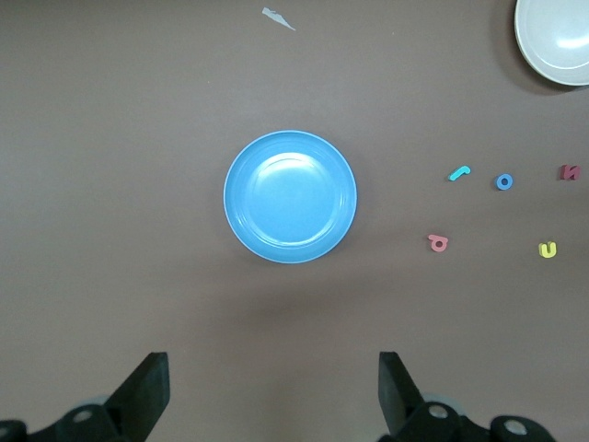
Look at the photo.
The blue plate seen at x=289, y=195 within 26 in of the fingers' ends? (Y/N)
Answer: Y
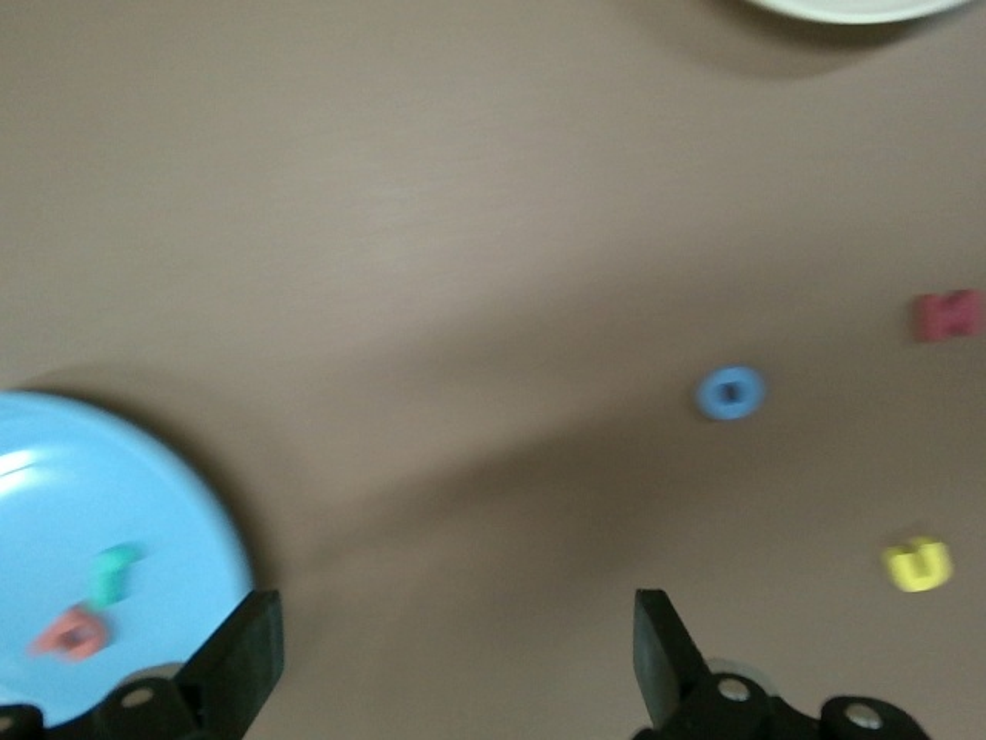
The blue plate seen at x=90, y=486 within 6.5 in of the fingers' ends? (Y/N)
Answer: N
